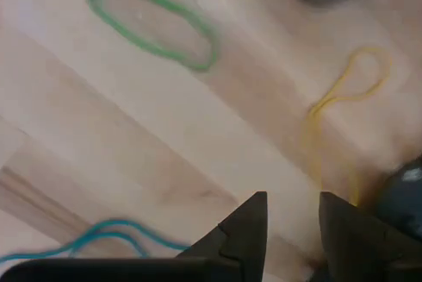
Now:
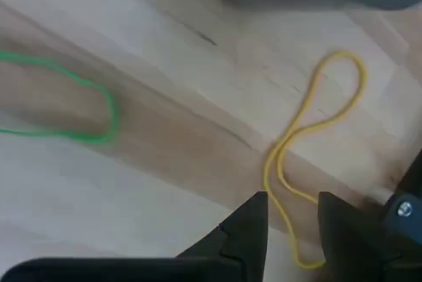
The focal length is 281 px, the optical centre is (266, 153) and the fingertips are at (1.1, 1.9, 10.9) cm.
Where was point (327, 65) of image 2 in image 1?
[359, 55]
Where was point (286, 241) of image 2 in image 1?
[312, 188]
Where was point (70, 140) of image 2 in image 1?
[182, 67]
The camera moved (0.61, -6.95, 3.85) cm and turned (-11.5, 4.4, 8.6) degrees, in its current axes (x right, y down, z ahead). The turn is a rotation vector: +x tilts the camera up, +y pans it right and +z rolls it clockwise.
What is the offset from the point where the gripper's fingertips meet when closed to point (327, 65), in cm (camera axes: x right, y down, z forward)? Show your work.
Match in image 1: (359, 55)
Lens distortion: small
Without the rotation = (359, 55) rotated by (11.5, -4.4, -8.6) degrees = (323, -24)
Shift in y = -24 - 65 = -89 px
Pixels from centre = -24 - 153 = -177 px
Depth = (focal length * move down - pixels from centre * move ahead) / shift = (281 * (-6.95) - (-177) * 3.85) / (-89) = (-1952.95 - (-681.45)) / (-89) = -1271.5 / (-89) = 14.3 cm
Right of the camera = (x - centre x) * depth / focal length = (327 - 266) * 14.3 / 281 = 3.1 cm
Down from the camera = (y - centre y) * depth / focal length = (65 - 153) * 14.3 / 281 = -4.5 cm
Offset = (right, down, depth) - fingertips = (3.1, -4.5, 14.3) - (1.1, 1.9, 10.9) = (2.0, -6.4, 3.4) cm
Would the fingertips close on that exact spot? no
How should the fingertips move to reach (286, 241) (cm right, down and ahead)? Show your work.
Match in image 1: (312, 188)
Lens distortion: small
Without the rotation = (312, 188) rotated by (11.5, -4.4, -8.6) degrees = (290, 126)
Shift in y = 126 - 241 = -115 px
Pixels from centre = 126 - 153 = -27 px
Depth = (focal length * move down - pixels from centre * move ahead) / shift = (281 * (-6.95) - (-27) * 3.85) / (-115) = (-1952.95 - (-103.95)) / (-115) = -1849 / (-115) = 16.1 cm
Right of the camera = (x - centre x) * depth / focal length = (286 - 266) * 16.1 / 281 = 1.1 cm
Down from the camera = (y - centre y) * depth / focal length = (241 - 153) * 16.1 / 281 = 5.0 cm
Offset = (right, down, depth) - fingertips = (1.1, 5.0, 16.1) - (1.1, 1.9, 10.9) = (0.0, 3.1, 5.2) cm
Would the fingertips close on that exact spot? no
